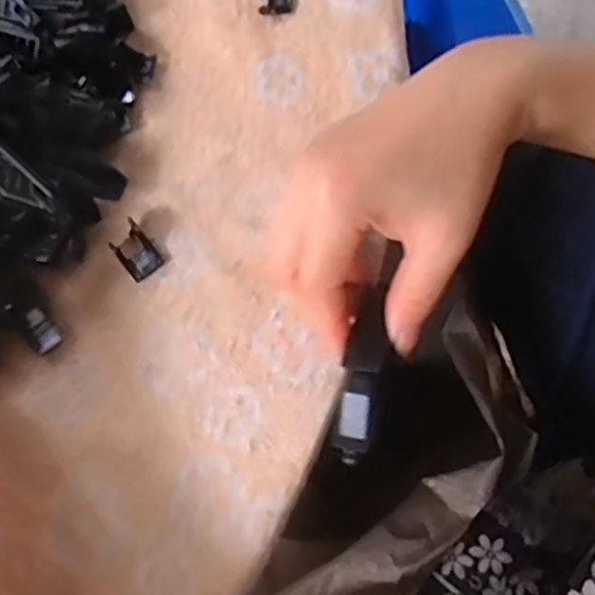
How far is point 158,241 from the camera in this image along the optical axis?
33.9 centimetres

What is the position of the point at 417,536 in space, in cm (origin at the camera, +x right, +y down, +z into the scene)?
(9.6, 19.3, 53.9)

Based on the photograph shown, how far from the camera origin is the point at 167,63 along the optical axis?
1.228ft

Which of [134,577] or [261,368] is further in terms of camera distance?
[261,368]

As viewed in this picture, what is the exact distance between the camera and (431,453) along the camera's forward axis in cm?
65.3

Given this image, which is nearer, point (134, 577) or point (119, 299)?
point (134, 577)

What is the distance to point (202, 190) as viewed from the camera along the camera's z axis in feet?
1.134

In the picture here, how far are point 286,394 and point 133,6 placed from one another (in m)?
0.240

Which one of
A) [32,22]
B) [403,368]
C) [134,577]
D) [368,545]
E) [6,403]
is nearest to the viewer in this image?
[134,577]

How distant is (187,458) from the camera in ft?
0.993

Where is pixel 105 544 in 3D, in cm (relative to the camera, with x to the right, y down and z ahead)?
(-8.6, 11.1, 29.2)

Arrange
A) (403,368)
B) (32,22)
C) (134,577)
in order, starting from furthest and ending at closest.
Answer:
(403,368)
(32,22)
(134,577)

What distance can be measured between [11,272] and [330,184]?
0.539 feet

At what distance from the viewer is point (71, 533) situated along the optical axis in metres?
0.295

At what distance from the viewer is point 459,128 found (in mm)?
264

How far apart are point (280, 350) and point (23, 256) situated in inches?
5.25

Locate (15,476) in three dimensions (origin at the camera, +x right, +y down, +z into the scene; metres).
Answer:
(-0.133, 0.084, 0.304)

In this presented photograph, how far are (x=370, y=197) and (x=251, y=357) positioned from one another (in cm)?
10.0

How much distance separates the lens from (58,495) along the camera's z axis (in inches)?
11.84

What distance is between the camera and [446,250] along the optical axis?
0.276 meters

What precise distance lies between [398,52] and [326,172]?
13.2 centimetres

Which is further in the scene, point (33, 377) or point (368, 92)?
point (368, 92)

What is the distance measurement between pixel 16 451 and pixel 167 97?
20.1 cm
